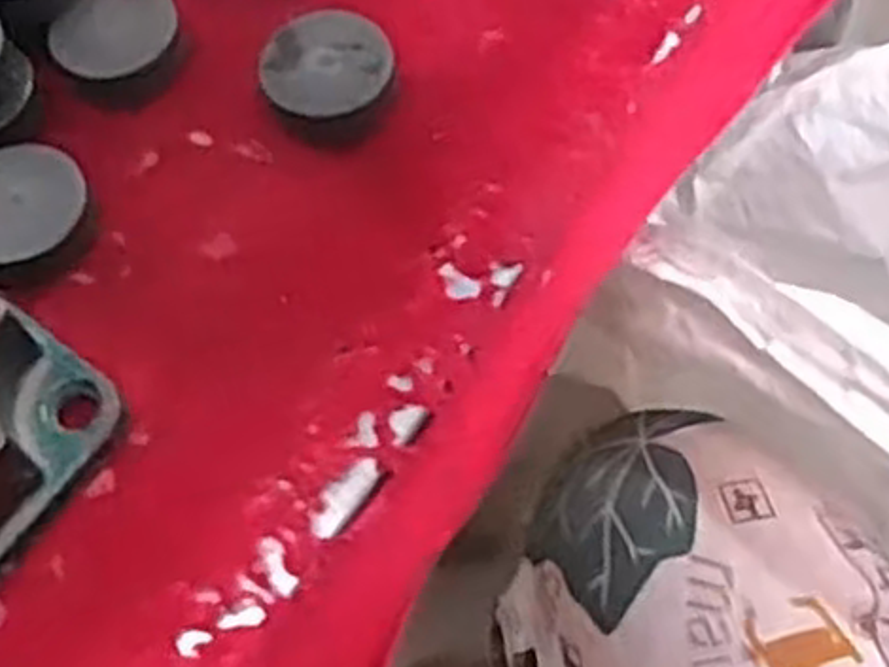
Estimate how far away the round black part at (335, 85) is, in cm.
32.5
